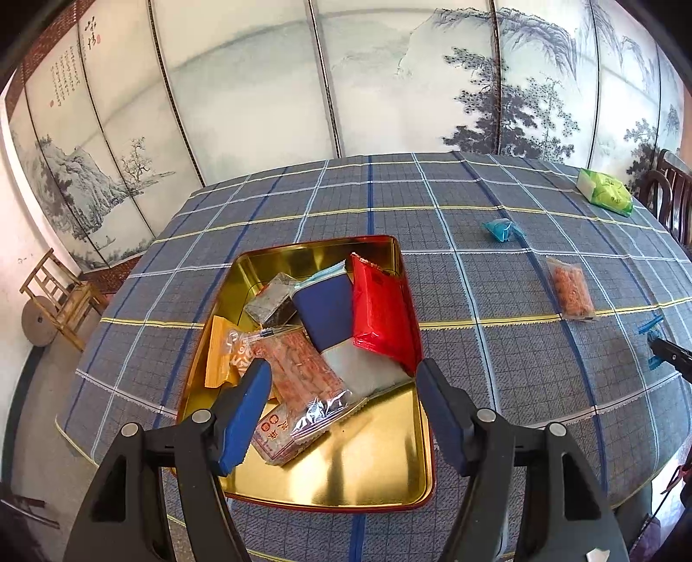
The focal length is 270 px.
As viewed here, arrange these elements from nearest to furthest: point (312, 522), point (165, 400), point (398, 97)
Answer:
point (312, 522), point (165, 400), point (398, 97)

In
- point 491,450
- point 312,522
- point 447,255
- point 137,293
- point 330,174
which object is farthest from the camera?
point 330,174

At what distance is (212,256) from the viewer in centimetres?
38.2

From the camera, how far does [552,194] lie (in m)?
0.385

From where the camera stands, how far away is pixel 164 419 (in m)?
0.201

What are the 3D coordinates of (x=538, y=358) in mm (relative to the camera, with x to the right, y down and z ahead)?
(179, 60, 193)

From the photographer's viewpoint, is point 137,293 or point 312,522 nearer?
point 312,522

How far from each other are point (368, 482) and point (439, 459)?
0.054 metres

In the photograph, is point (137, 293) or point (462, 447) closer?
point (462, 447)

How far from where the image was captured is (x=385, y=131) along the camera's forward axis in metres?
0.665

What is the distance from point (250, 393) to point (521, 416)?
0.203m

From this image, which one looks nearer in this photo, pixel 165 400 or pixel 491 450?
pixel 491 450

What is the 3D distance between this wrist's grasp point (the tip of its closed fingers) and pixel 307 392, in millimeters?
57

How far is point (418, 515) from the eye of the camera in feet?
0.430

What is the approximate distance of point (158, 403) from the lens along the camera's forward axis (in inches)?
8.43

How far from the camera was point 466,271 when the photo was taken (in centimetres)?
28.1

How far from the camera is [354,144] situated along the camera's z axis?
0.703 metres

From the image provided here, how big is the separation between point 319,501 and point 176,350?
227 millimetres

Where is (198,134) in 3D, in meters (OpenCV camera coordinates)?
(-0.480, -0.527, 0.666)

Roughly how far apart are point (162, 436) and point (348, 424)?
152 mm

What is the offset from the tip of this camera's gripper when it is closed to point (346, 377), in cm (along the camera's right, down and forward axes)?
(0.2, 2.8, 6.2)

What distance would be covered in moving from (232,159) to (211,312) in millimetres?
739

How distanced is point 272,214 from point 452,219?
297 mm

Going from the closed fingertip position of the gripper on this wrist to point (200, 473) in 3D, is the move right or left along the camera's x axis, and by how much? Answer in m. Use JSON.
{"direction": "left", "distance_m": 0.036}

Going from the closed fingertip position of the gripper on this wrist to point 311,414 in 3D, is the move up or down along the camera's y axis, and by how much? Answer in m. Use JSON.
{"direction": "down", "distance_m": 0.044}

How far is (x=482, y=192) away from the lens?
1.321 ft

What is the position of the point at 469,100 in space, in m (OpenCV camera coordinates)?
(0.357, -0.551, 0.547)
